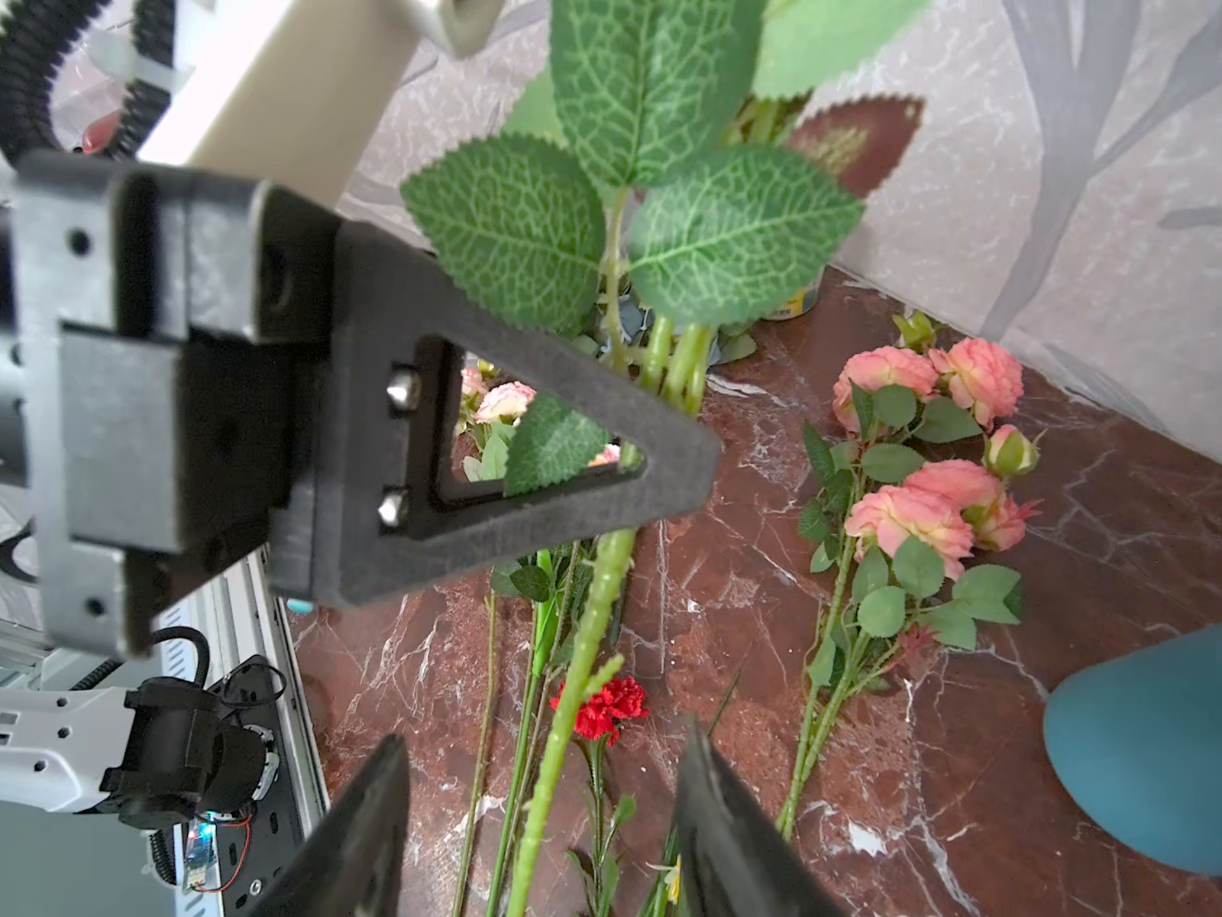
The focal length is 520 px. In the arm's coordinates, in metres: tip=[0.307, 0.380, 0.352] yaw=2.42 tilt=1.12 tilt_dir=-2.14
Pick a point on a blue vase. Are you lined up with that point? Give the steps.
Blue vase: at (1123, 750)
Spot straight below the gripper: (686, 840)
Error right in the image ≈ 0.230 m
Error up in the image ≈ 0.034 m
Image right, in the arm's axes = (cos(yaw), sin(yaw)) = (cos(2.42), sin(2.42)) = (-0.751, 0.661)
Image up, in the arm's axes = (-sin(yaw), cos(yaw)) = (-0.661, -0.751)
Move = error right * image right + error up * image up = 0.230 * (-0.751, 0.661) + 0.034 * (-0.661, -0.751) = (-0.195, 0.126) m
Target = tip + move = (0.307, 0.380) + (-0.195, 0.126) = (0.112, 0.506) m
Distance to move = sqrt((-0.195)^2 + 0.126^2) = 0.232 m
Lined up (within 0.02 m)? 0.232 >= 0.02, so no
